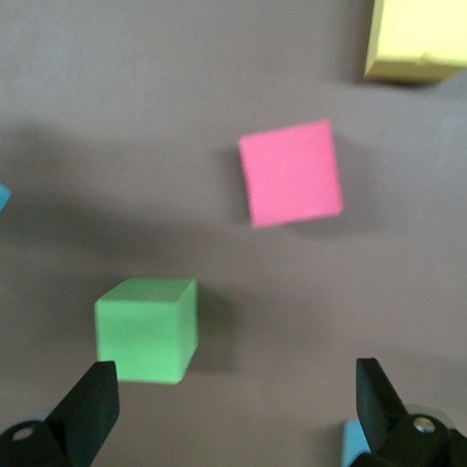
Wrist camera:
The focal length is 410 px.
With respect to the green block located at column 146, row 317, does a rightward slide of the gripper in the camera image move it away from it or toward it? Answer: away from it
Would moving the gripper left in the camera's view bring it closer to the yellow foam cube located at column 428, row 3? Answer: no
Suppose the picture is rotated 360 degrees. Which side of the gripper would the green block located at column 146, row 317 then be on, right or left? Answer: left
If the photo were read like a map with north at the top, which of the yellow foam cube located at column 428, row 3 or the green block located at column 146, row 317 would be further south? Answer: the green block
